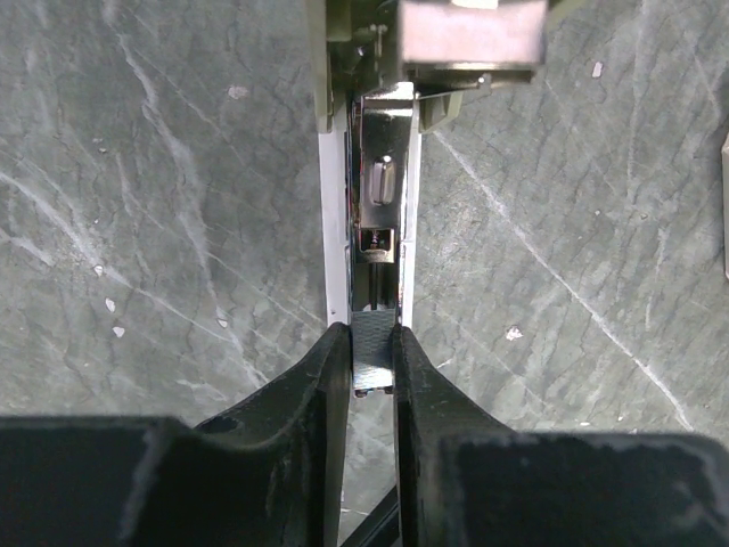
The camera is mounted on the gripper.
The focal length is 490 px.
Query: From where this photo was taken, how far away is the point at x=54, y=378, in centimeters?
Result: 18.3 centimeters
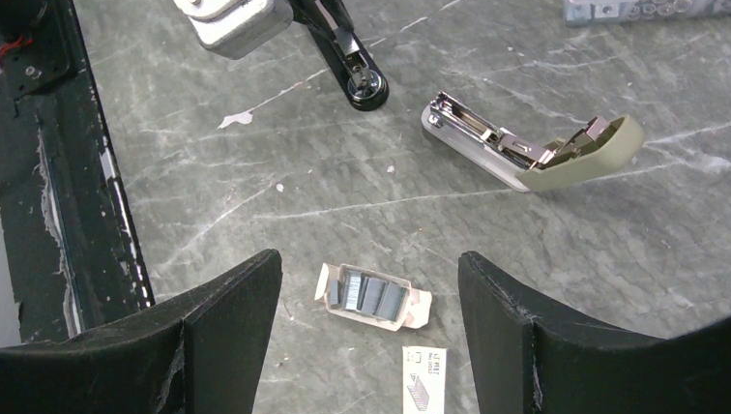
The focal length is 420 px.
Query: From where this photo was taken, how far away is the point at x=730, y=69, in centimeters?
Result: 30.5 centimeters
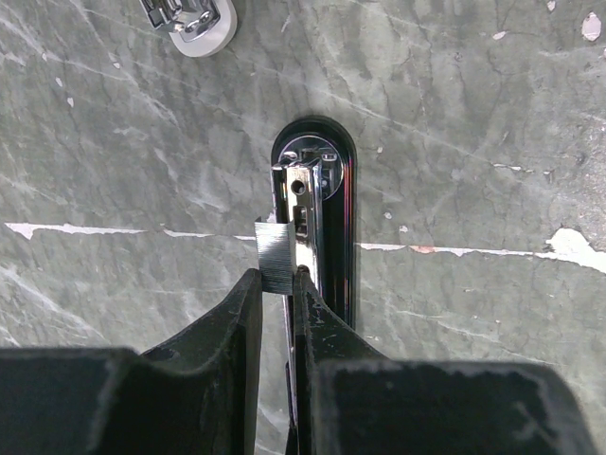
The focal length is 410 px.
Query: From where this photo was taken, how far away is the point at x=189, y=348, in centimeters?
Result: 7.8 centimeters
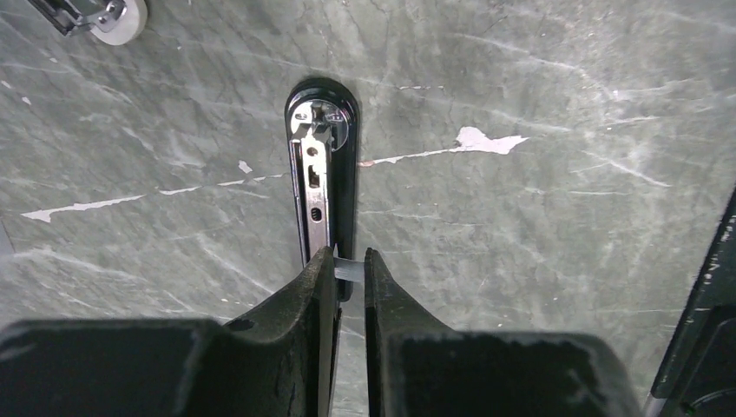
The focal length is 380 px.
Query: From where this photo was taken, how far away is the point at x=276, y=156, in centimeters?
Result: 20.8 centimeters
